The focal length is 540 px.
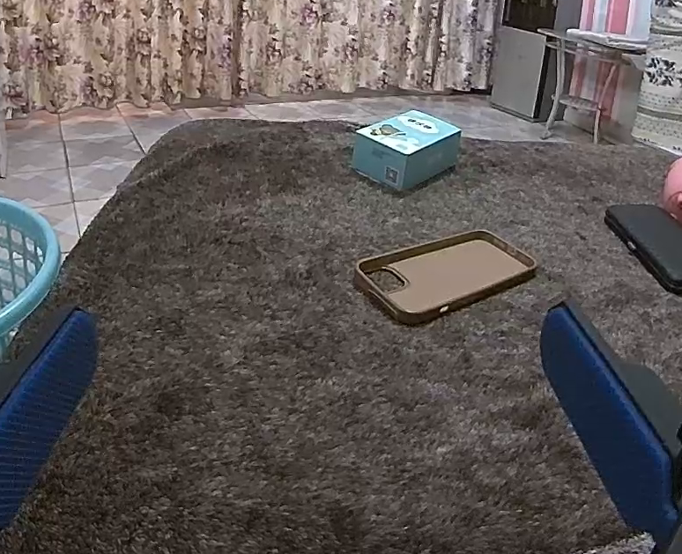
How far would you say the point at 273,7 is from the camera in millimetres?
2356

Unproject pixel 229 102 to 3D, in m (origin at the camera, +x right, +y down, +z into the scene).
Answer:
(-0.539, -0.831, 2.494)

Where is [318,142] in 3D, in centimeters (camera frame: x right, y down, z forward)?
(-2.6, -15.9, 63.3)

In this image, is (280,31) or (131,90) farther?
(280,31)

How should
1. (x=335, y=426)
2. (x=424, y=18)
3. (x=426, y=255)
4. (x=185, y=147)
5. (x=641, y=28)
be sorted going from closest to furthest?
(x=335, y=426), (x=426, y=255), (x=185, y=147), (x=641, y=28), (x=424, y=18)

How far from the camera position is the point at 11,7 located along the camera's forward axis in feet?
5.759

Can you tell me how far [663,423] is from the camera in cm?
7.3

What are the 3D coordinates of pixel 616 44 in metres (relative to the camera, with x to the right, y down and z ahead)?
(1.368, -1.057, 2.237)

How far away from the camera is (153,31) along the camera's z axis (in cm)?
213.6

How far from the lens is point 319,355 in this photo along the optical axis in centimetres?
33.4

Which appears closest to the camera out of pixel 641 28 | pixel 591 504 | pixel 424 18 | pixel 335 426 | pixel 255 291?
pixel 591 504

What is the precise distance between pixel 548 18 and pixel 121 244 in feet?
9.525

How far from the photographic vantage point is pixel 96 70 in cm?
210.7

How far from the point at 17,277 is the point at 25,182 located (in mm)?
1363

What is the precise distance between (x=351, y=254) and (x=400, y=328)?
0.097 metres

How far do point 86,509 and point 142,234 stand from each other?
10.13 inches

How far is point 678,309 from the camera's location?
0.389 m

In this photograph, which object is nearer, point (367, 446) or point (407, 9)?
point (367, 446)

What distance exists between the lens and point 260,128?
2.126ft

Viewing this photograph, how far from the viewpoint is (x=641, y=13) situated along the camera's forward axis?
2350 millimetres

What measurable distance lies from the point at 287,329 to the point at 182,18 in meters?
2.266

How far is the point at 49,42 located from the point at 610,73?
2.794 metres
